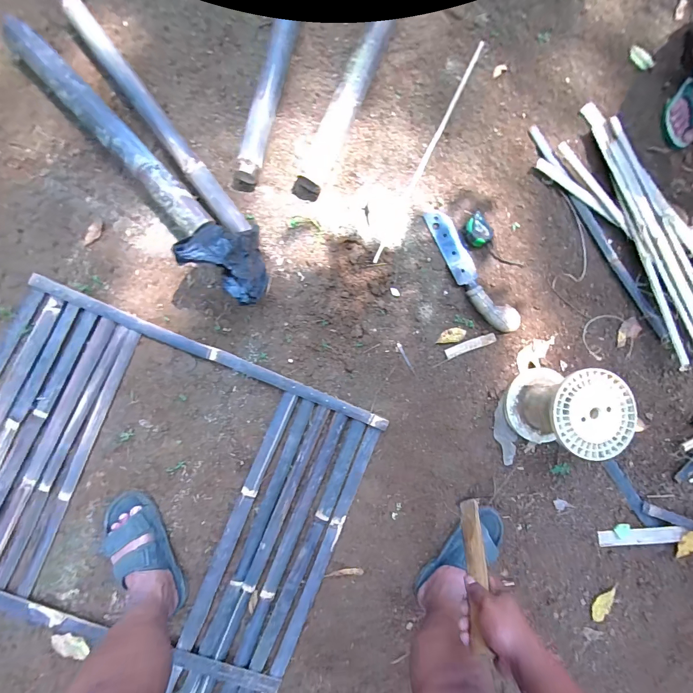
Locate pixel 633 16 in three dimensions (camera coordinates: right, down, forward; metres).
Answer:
(0.843, -0.969, 1.045)

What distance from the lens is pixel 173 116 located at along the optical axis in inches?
34.35

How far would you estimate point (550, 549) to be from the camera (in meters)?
0.948

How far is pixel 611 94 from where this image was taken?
1.044 meters

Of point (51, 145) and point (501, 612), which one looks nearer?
point (501, 612)

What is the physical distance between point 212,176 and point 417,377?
2.302 ft

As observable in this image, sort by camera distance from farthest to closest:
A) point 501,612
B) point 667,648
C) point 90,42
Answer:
point 667,648 → point 90,42 → point 501,612

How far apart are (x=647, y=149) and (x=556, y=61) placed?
381mm

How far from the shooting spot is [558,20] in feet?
3.315

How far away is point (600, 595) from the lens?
946 mm

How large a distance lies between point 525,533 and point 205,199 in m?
1.177

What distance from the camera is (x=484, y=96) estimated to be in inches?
38.47

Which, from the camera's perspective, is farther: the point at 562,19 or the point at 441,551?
the point at 562,19

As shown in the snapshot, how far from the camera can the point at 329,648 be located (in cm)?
88.3

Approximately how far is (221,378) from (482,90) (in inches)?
40.85

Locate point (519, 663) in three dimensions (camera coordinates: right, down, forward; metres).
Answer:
(0.208, 0.381, 0.428)

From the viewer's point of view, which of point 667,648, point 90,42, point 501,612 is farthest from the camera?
point 667,648

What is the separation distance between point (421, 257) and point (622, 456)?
2.563 ft

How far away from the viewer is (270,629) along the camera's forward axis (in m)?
0.853

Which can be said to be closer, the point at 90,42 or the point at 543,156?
the point at 90,42

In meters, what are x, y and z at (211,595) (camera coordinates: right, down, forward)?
(-0.319, 0.587, 0.840)

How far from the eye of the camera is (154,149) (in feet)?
2.842

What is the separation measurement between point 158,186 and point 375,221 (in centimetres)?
51.7
